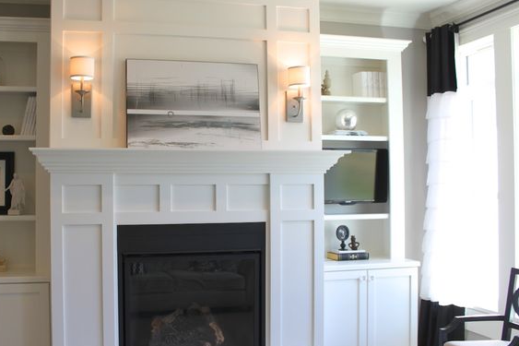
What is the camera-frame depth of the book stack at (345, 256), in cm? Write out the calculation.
Edges: (326, 255), (369, 254)
Physical span across the line of sight ≈ 32.1 cm
Apparent span = sqrt((369 - 326)^2 + (255 - 254)^2) = 43 px
Focal length ≈ 500 px
Depth = focal length * physical span / apparent span = 500 * 32.1 / 43 = 373.3 cm
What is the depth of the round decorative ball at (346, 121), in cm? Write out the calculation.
Edges: (335, 119), (357, 119)
Physical span across the line of sight ≈ 16.8 cm
Apparent span = 357 - 335 = 22 px
Depth = focal length * physical span / apparent span = 500 * 16.8 / 22 = 381.8 cm
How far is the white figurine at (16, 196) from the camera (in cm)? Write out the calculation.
Edges: (16, 173), (16, 215)
Physical span across the line of sight ≈ 28.1 cm
Apparent span = 215 - 173 = 42 px
Depth = focal length * physical span / apparent span = 500 * 28.1 / 42 = 334.5 cm
